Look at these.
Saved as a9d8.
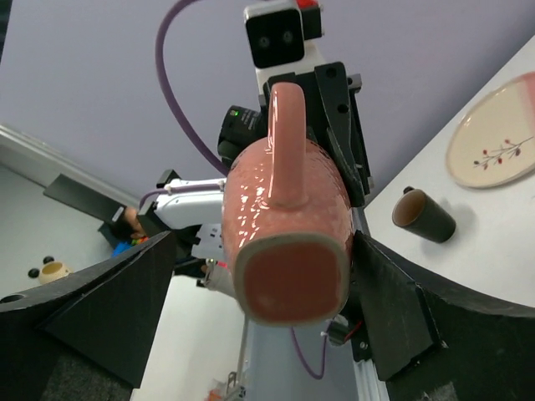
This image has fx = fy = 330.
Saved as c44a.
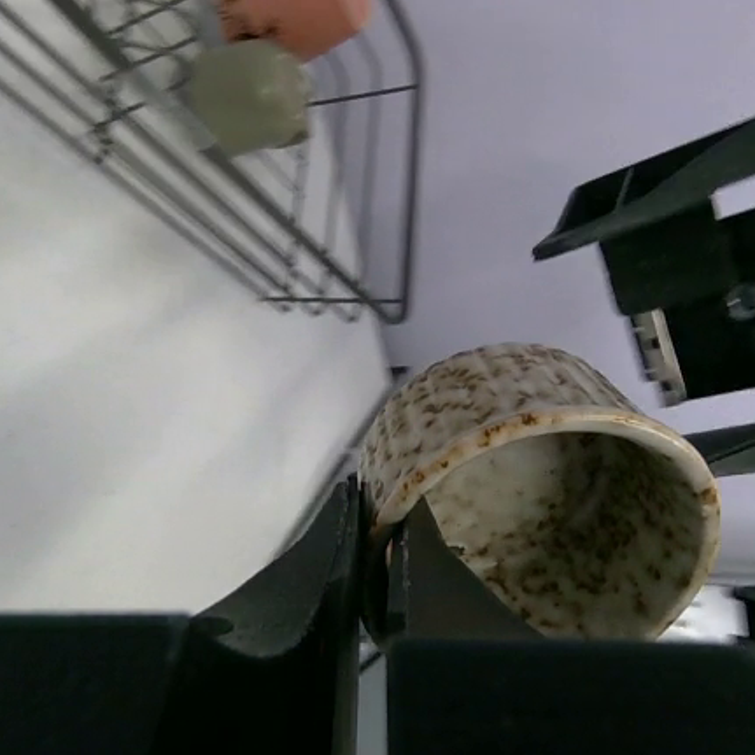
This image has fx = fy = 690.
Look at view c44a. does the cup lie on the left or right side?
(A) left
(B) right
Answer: A
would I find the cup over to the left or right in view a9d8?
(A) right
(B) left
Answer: A
